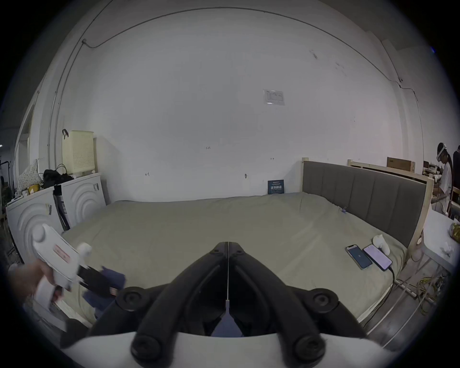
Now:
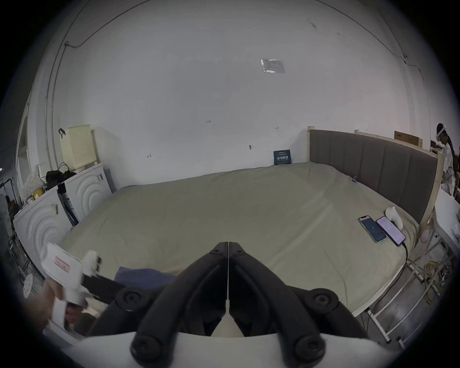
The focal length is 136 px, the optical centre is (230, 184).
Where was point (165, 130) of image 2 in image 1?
[165, 151]
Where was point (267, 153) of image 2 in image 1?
[262, 183]
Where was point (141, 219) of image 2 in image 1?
[135, 237]
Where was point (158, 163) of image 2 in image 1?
[155, 182]
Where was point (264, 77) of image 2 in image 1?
[264, 109]
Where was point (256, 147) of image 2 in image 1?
[251, 176]
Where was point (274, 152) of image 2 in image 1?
[269, 182]
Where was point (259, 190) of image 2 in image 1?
[252, 219]
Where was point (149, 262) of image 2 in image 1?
[143, 280]
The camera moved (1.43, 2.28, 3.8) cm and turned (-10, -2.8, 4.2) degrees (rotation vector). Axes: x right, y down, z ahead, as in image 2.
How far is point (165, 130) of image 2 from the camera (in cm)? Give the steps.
Same point in image 1: (165, 151)
Lens distortion: too large to triangulate
Depth ≈ 110.0 cm
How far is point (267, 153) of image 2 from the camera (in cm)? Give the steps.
Same point in image 1: (262, 183)
Lens distortion: small
Corrected for the turn = (262, 183) rotated by (10, 2.8, -4.2) degrees = (269, 156)
Shift in y = 156 − 153 = 3 px, too small to triangulate
Depth ≈ 122.6 cm
